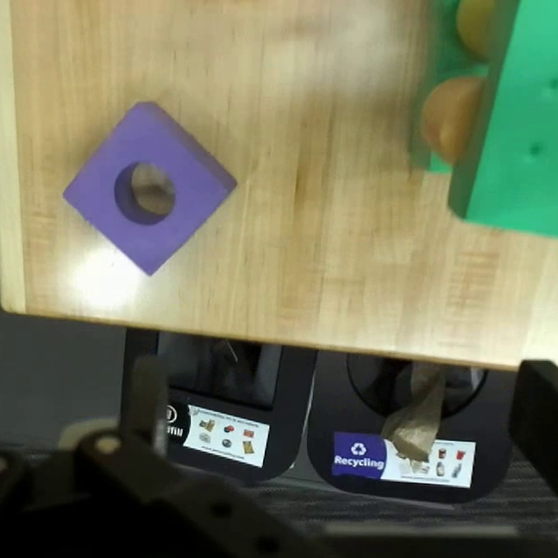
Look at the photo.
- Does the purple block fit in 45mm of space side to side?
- no
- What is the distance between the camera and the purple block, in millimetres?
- 370mm
